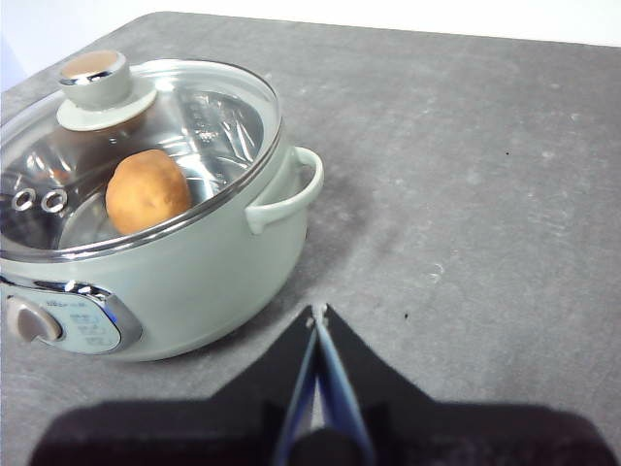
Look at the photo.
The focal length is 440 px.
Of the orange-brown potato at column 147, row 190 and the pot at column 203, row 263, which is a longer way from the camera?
The orange-brown potato.
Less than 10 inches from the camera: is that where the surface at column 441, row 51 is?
No.
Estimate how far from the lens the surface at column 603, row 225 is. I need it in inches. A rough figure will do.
15 inches.
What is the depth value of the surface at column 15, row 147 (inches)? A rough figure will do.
14 inches.
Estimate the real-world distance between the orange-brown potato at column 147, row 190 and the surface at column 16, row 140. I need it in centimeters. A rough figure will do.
13 centimeters.
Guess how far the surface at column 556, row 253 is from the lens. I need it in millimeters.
374 millimeters.
